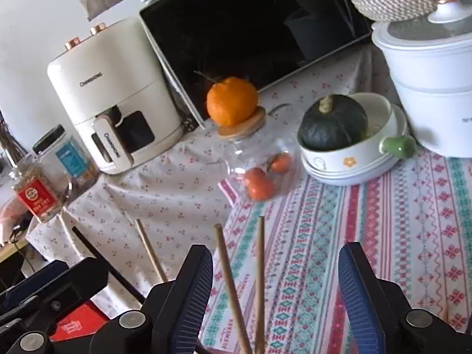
The white pot at (467, 45), as compared with the squash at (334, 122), is found further to the right in the image.
Along the image's vertical axis, the squash is displaced from the white pot at (467, 45) in this direction: down.
toward the white pot at (467, 45), the camera-relative depth direction for the squash: closer
